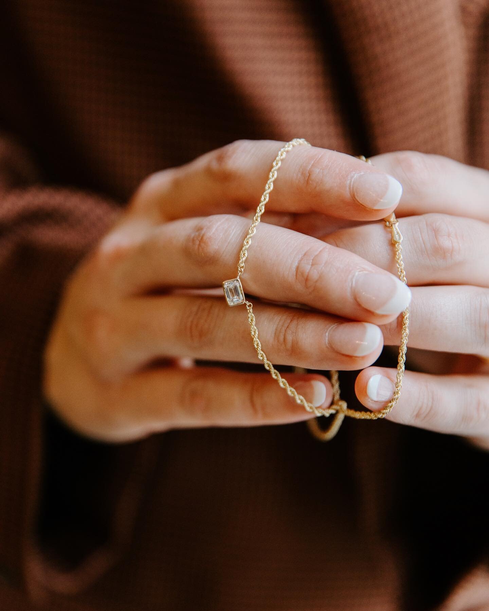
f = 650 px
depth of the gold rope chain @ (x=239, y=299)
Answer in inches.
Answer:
6.7 inches, roughly.
